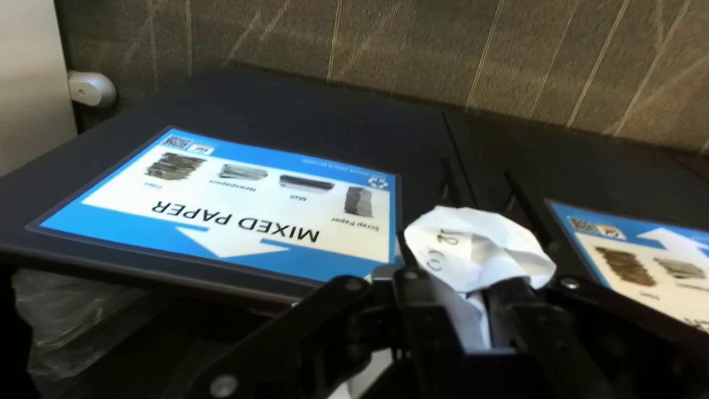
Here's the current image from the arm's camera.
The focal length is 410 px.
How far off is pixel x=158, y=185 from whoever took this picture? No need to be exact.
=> 0.38 metres
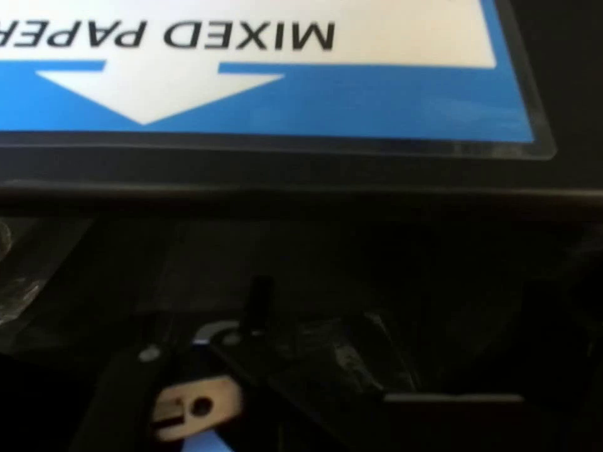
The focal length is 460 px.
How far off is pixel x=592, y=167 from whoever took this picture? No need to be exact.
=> 0.16 metres
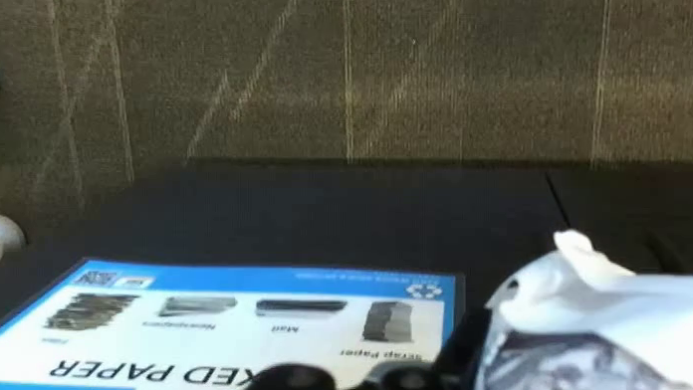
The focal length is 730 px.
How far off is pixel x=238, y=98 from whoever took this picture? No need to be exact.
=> 0.96 metres
